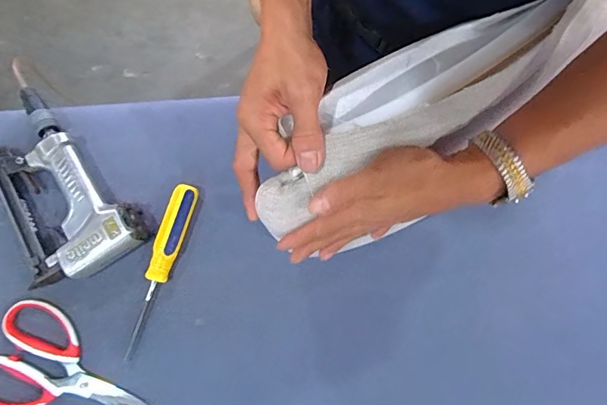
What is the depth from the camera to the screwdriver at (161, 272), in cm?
48.9
